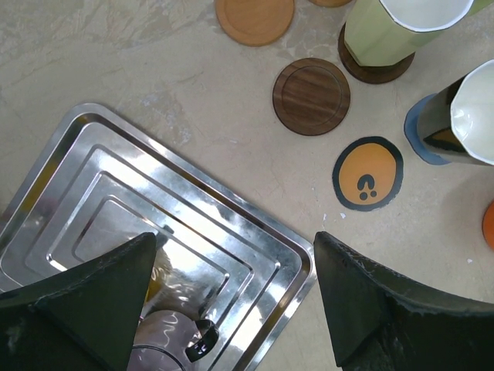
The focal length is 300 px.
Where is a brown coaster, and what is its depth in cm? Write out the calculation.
Location: (311, 92)
Endpoints: (272, 96), (350, 96)
Apparent span = 350 - 272 = 78 px
True span ≈ 9.0 cm
Distance from the camera = focal length · true span / apparent span = 300 · 9.0 / 78 = 34.6 cm
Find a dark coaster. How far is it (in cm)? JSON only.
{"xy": [371, 75], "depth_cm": 34.7}
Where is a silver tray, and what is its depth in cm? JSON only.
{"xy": [103, 185], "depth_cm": 35.8}
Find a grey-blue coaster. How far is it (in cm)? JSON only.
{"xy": [412, 133], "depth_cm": 35.1}
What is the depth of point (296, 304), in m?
0.354
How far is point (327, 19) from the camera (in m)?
0.350
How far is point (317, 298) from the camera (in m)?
0.363
